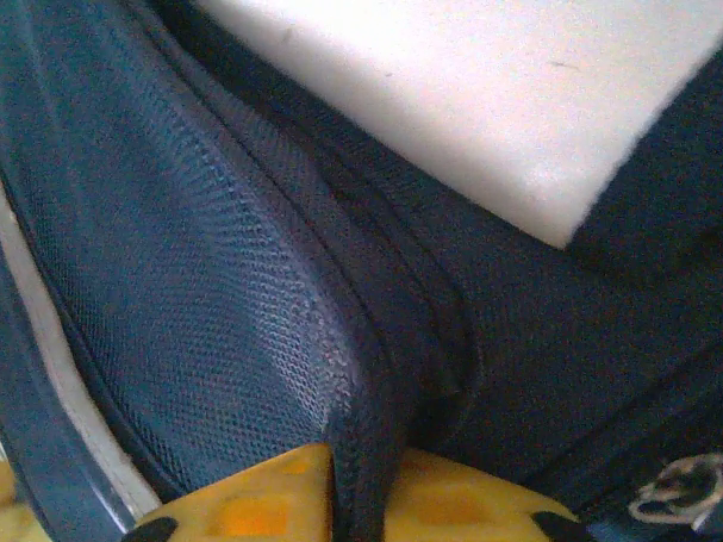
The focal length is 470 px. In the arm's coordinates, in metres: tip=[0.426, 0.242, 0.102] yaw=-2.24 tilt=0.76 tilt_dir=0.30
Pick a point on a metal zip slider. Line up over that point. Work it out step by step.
Metal zip slider: at (685, 494)
Spot straight below the gripper: (352, 462)
Gap right in the picture: about 0.053 m
Gap up in the picture: about -0.009 m
Picture right, in the arm's axes = (cos(yaw), sin(yaw)) = (cos(-2.24), sin(-2.24)) = (-0.620, -0.784)
Picture up, in the arm's axes = (-sin(yaw), cos(yaw)) = (0.784, -0.620)
Move = gap right * picture right + gap up * picture up = 0.053 * (-0.620, -0.784) + (-0.009) * (0.784, -0.620) = (-0.040, -0.036) m
Goal = tip + move = (0.426, 0.242) + (-0.040, -0.036) = (0.386, 0.206) m
Distance to move = sqrt((-0.040)^2 + (-0.036)^2) = 0.054 m
Lined up before moving (within 0.02 m)? 0.054 >= 0.02, so no
